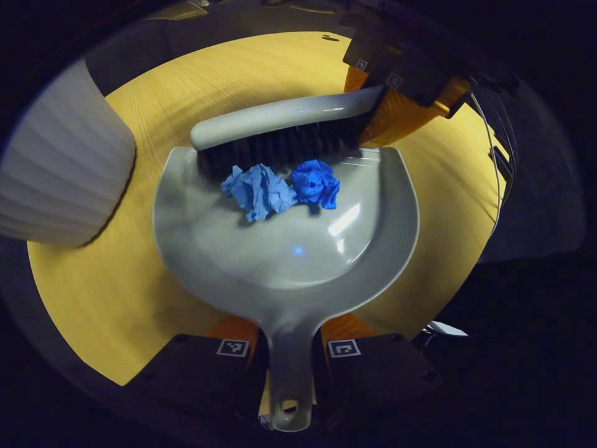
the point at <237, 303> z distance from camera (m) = 0.11
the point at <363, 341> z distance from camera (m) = 0.07
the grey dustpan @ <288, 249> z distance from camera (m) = 0.15
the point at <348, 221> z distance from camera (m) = 0.16
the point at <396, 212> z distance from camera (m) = 0.15
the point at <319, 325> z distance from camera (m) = 0.10
